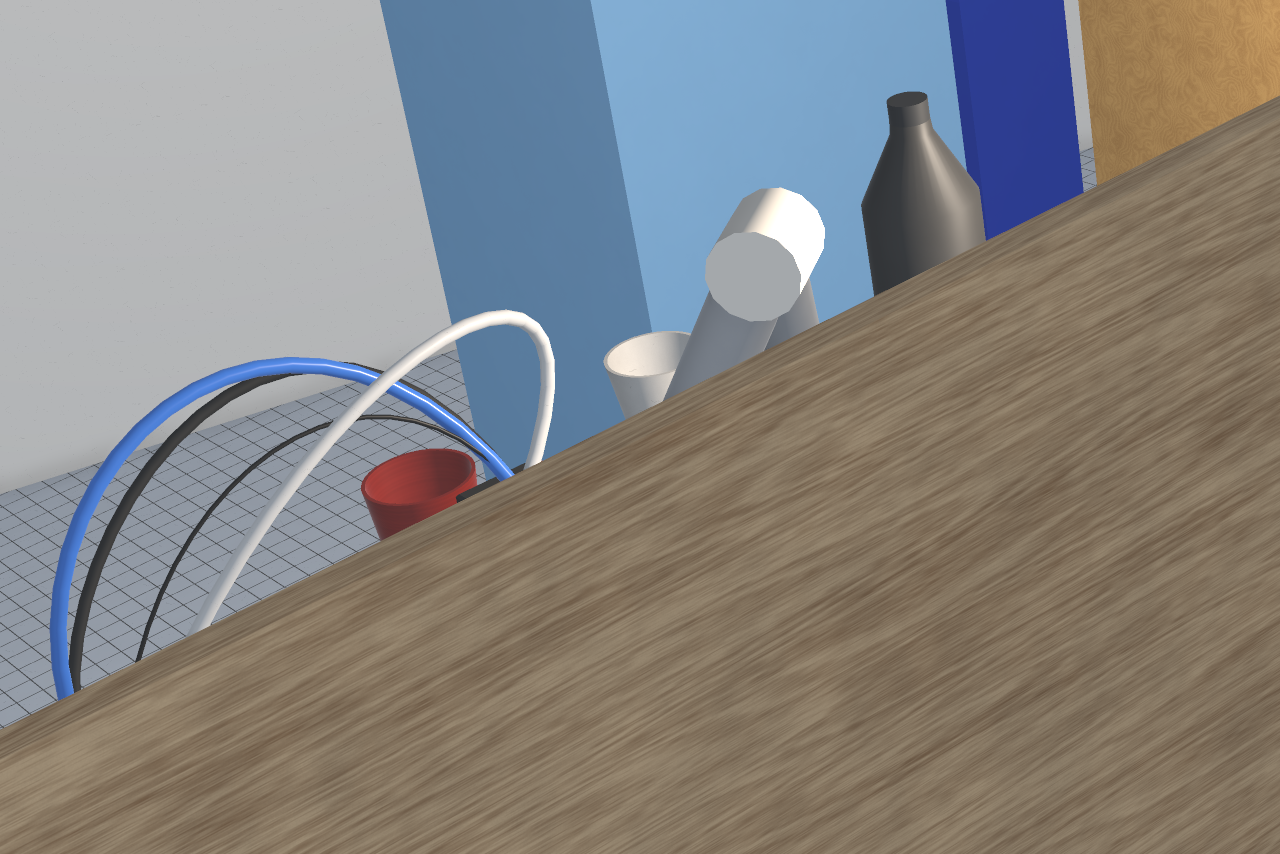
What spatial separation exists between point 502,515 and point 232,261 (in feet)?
11.02

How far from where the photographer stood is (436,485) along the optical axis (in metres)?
2.09

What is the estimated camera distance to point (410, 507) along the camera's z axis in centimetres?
200.8

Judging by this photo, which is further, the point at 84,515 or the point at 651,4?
the point at 651,4

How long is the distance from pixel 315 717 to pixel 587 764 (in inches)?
5.84

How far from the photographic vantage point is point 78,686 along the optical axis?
183.9 cm

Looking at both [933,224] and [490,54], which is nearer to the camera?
[933,224]

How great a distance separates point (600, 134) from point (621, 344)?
100.8 centimetres

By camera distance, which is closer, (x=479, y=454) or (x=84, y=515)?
(x=84, y=515)

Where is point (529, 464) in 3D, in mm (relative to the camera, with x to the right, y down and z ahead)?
(-79, 27, 1970)

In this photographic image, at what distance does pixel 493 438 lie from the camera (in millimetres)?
3803

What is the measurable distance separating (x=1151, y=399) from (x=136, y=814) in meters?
0.56

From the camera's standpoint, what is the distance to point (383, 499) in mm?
2074

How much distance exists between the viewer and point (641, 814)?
4.091 ft

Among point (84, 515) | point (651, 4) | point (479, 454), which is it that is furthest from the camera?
point (651, 4)

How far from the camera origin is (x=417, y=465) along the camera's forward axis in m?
2.08

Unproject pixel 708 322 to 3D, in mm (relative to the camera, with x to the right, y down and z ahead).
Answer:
(44, -67, 1777)

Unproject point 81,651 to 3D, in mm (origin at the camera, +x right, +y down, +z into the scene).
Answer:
(-372, 149, 1840)

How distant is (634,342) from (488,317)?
385 mm

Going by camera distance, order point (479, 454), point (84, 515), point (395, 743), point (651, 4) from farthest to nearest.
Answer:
point (651, 4), point (479, 454), point (84, 515), point (395, 743)

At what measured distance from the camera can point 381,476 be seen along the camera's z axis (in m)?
2.07

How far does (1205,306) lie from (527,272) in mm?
2194

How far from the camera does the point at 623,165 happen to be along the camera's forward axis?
3.24m
